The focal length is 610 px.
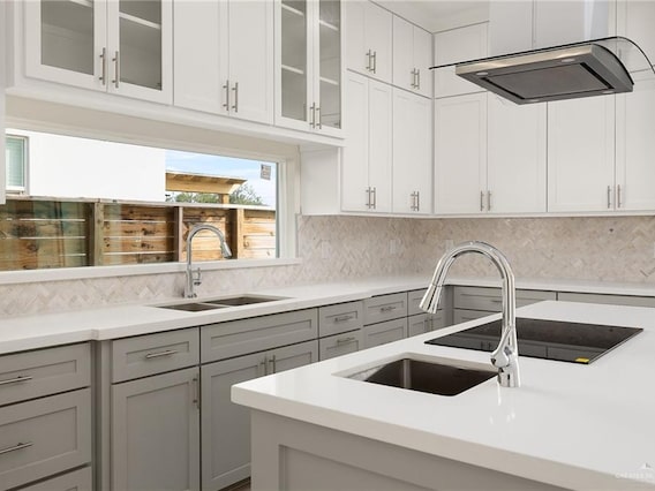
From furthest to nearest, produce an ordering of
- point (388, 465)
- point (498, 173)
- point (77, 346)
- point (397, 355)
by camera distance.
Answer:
1. point (498, 173)
2. point (77, 346)
3. point (397, 355)
4. point (388, 465)

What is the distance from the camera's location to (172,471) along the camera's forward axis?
248 centimetres

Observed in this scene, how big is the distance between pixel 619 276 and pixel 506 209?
91 cm

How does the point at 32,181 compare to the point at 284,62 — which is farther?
the point at 284,62

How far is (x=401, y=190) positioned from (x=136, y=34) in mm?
2387

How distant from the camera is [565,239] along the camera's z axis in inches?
181

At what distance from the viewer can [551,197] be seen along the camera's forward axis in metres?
4.31

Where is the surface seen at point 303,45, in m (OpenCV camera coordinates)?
(-0.14, -1.18, 3.57)

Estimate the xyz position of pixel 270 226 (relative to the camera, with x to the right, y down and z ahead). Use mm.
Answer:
(-377, -125, 3992)

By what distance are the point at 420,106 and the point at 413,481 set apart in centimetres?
390

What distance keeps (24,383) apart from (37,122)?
48.6 inches

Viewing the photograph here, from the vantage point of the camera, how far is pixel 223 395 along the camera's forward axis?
267 cm

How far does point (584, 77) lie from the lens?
2.19m

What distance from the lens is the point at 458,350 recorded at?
1818 millimetres

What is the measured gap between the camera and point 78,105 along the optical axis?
2.48 m

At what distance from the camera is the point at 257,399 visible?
137 centimetres

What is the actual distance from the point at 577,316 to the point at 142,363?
5.73ft

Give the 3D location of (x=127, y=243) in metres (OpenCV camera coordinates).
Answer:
(-1.03, -0.01, 3.10)

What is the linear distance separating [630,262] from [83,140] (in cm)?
366

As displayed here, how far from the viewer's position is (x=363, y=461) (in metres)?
1.23

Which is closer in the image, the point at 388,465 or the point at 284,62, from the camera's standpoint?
the point at 388,465

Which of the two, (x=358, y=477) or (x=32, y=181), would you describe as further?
(x=32, y=181)

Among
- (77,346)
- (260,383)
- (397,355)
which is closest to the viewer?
(260,383)
